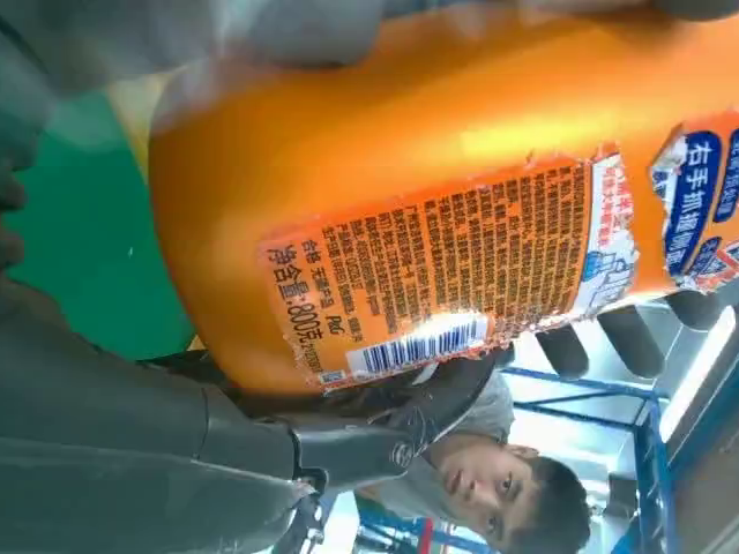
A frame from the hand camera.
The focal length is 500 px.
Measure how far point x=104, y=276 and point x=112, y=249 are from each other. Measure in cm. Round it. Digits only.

2

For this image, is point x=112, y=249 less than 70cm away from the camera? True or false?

true

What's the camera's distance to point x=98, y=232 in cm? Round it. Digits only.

35

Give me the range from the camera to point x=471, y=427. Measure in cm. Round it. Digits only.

83

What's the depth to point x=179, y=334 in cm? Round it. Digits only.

45

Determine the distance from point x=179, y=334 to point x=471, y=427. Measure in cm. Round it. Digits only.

54

